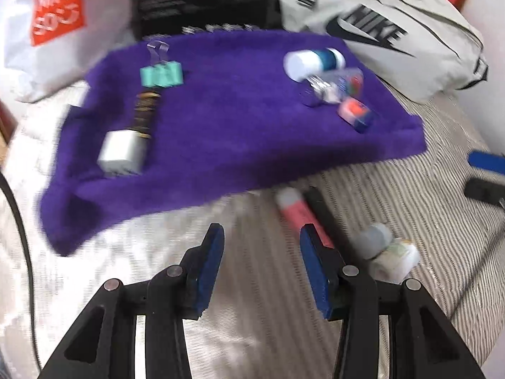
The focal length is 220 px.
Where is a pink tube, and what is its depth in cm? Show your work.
Position in the image: (297, 211)
Opposite edges: (292, 227), (313, 214)
Size in the image = √((313 - 292)² + (227 - 214)²) = 25 px
True size ≈ 1.8 cm
Depth = focal length · true size / size in the image = 220 · 1.8 / 25 = 15.8 cm
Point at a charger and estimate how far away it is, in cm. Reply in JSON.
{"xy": [121, 153], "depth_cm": 13.5}
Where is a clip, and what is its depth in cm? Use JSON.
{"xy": [162, 76], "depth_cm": 20.4}
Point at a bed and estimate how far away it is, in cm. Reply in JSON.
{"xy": [424, 204], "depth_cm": 18.3}
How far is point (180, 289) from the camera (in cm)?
6.9
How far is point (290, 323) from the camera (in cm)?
11.9
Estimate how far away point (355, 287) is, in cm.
6.5
